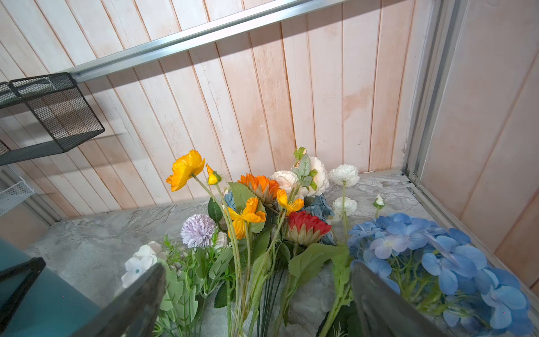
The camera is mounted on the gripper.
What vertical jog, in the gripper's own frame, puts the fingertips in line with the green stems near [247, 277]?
16.0 cm down

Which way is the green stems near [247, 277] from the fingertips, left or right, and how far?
1.0 cm left

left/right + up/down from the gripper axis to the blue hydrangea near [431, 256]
19.2 cm right, 8.6 cm down

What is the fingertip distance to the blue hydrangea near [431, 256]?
About 22.4 cm

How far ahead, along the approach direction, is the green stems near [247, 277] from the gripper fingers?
About 10.5 cm

